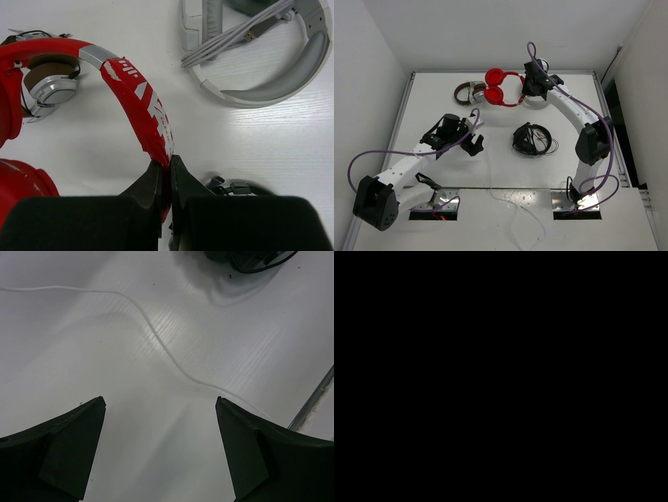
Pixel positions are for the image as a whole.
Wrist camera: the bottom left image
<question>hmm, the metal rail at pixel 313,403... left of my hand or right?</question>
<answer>Right.</answer>
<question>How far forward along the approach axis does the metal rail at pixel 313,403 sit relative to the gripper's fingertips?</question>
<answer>Around 6.7 centimeters.</answer>
